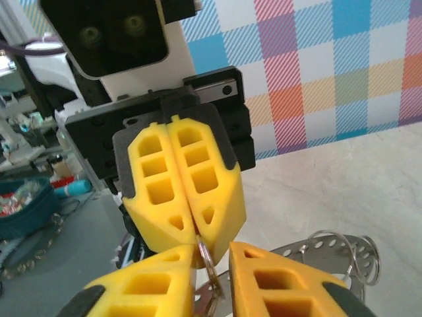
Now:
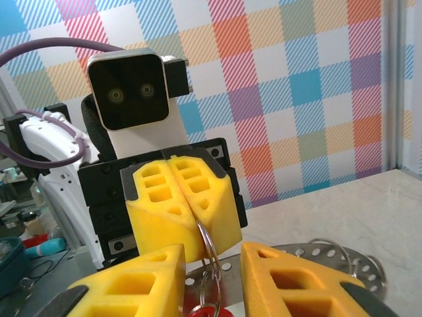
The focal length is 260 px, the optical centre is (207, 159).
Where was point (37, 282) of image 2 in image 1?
[66, 219]
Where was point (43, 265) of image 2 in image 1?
[71, 204]
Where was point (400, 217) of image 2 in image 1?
out of view
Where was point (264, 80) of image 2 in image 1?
[301, 6]
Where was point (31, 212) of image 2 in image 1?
[57, 156]
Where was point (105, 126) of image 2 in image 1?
moved
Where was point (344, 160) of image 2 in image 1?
[387, 105]
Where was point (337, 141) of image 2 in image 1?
[382, 83]
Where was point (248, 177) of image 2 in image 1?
[276, 122]
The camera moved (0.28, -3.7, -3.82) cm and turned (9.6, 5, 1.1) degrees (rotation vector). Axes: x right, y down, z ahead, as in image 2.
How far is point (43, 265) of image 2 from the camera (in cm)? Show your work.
Same point in image 1: (71, 204)
Lens distortion: small
Without the rotation = (71, 204) rotated by (-9.6, -5, -1.1) degrees = (35, 258)
Disparity in x = 35 − 43 = -8 px, too small to triangulate
Depth by eye ≈ 74.0 cm
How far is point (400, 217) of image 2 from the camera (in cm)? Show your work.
Same point in image 1: out of view, so can't triangulate
Depth by eye ≈ 58.3 cm
